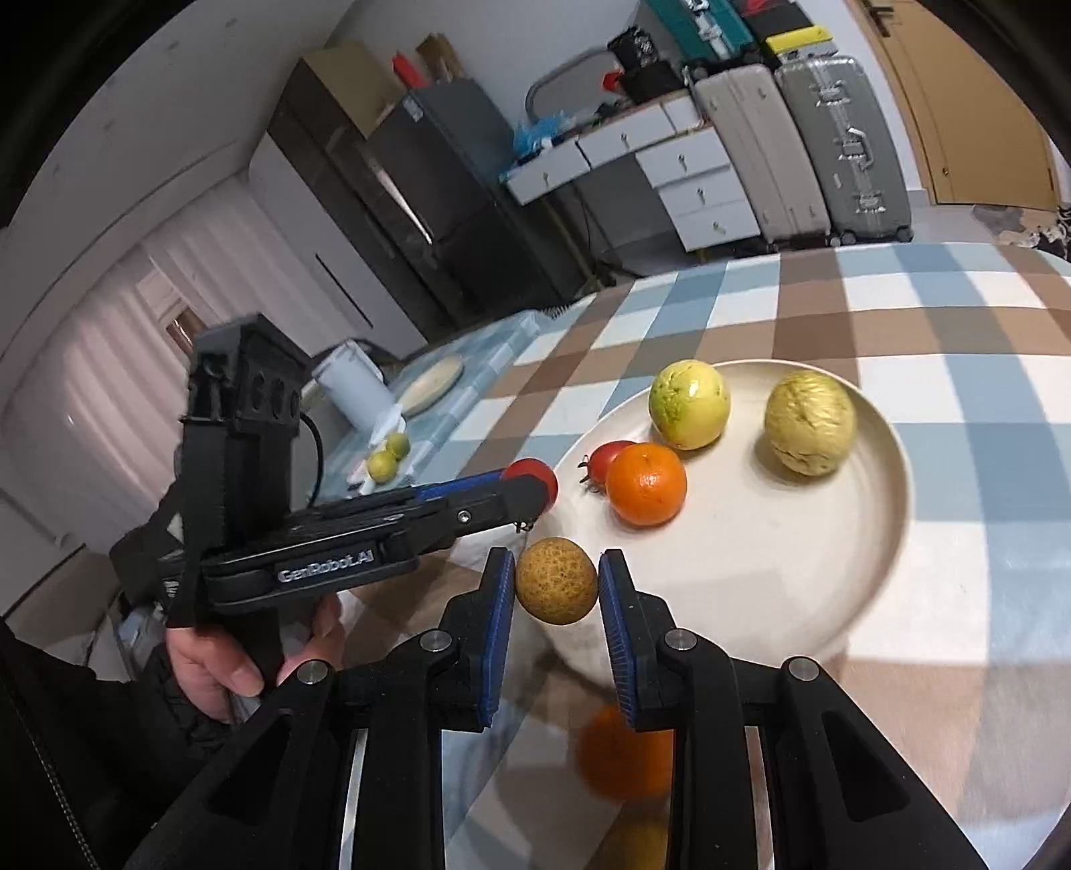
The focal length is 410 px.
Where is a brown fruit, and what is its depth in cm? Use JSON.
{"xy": [556, 589], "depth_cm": 11.5}
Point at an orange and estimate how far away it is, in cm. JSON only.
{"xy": [647, 483], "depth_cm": 19.3}
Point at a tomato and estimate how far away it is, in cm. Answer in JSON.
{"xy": [537, 465], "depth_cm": 19.1}
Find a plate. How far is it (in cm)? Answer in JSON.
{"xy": [770, 569], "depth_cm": 15.8}
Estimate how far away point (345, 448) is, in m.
1.06
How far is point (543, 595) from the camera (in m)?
0.12
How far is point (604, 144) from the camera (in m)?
1.25
